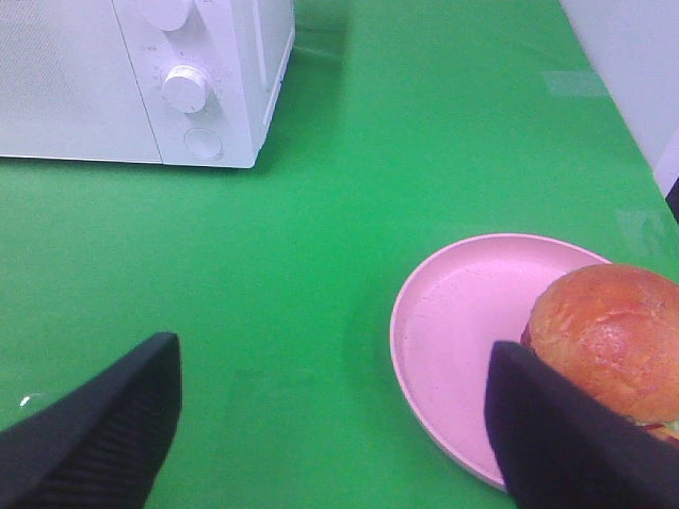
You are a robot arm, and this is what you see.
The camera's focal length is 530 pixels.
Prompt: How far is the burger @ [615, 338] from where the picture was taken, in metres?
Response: 0.294 m

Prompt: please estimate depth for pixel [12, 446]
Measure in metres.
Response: 0.074 m

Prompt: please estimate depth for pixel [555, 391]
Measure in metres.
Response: 0.097 m

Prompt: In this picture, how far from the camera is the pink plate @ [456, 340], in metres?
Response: 0.407 m

